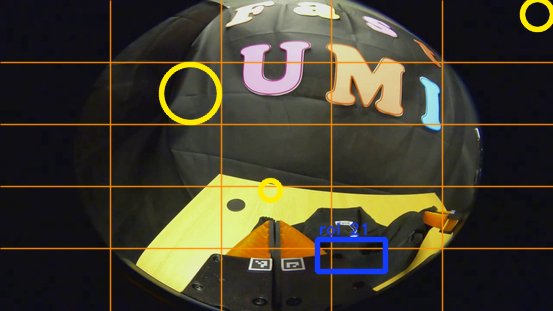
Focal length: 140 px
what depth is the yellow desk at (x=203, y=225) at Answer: 243 mm or so.
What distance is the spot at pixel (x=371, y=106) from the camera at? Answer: Close to 372 mm.
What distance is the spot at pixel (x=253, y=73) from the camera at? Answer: Approximately 450 mm.
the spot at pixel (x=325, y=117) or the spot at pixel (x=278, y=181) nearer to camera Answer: Looks like the spot at pixel (x=325, y=117).
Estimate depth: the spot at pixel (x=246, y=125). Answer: 534 mm.
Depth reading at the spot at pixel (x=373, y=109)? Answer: Roughly 377 mm.
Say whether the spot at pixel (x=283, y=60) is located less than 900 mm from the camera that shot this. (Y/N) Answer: Y
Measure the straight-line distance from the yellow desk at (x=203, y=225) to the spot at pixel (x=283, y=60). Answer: I'd say 641 mm.
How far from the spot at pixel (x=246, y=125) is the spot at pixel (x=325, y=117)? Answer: Approximately 308 mm.
